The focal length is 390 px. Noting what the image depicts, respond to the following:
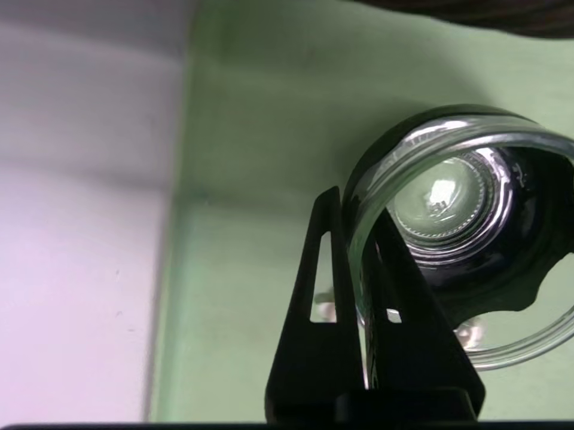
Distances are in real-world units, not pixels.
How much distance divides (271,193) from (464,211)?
71 millimetres

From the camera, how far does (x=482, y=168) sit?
0.128m

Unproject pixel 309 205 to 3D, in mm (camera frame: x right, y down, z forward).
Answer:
(9, -4, 148)

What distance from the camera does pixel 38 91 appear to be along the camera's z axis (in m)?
0.136

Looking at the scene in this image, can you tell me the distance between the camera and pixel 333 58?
13.1 centimetres

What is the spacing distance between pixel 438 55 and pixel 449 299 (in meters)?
0.088

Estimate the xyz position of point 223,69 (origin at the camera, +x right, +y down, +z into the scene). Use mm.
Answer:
(-21, -50, 132)

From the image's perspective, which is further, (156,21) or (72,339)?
(72,339)

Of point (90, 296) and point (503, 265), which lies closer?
point (503, 265)

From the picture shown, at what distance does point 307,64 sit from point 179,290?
0.100 meters

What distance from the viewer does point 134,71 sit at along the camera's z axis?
134mm

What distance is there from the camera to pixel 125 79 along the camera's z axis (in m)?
0.135

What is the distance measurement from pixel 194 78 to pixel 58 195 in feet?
0.221

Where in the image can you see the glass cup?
(531, 334)

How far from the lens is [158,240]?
0.503 feet

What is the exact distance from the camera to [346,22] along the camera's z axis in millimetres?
127

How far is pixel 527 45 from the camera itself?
0.419ft
